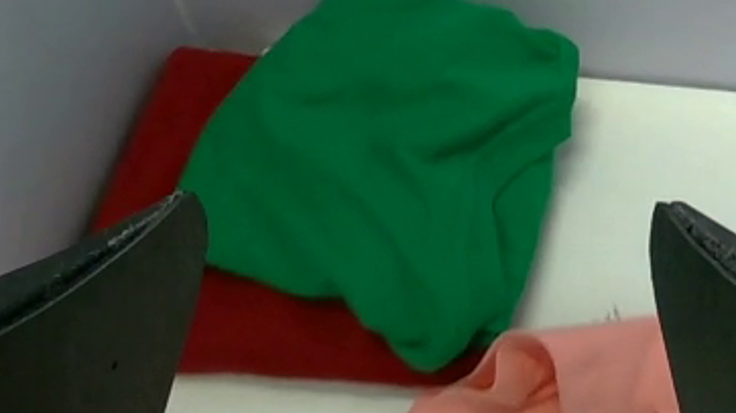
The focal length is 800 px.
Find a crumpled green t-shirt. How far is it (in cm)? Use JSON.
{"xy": [383, 151], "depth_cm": 40.3}
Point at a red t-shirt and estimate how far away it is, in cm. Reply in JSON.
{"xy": [267, 330], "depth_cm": 39.0}
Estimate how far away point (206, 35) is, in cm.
56.6
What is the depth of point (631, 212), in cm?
45.4
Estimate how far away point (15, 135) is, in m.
0.396
